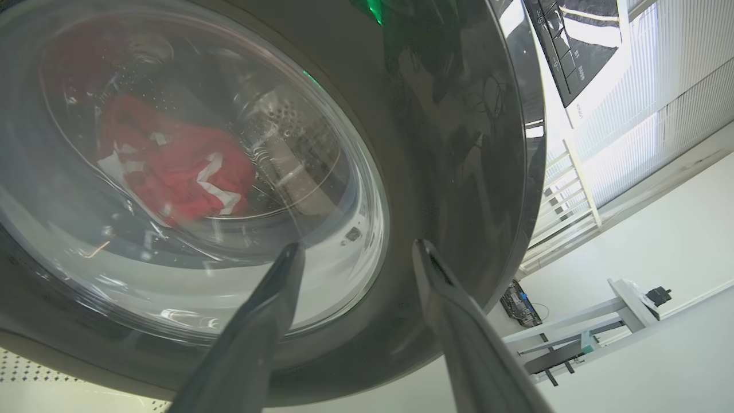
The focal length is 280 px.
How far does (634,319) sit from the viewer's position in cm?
119.8

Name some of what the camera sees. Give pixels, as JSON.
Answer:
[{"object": "clothes", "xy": [178, 167]}]

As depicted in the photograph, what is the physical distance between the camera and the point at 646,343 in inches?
39.84

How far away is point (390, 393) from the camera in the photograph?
33.27 inches

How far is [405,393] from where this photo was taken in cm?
87.8
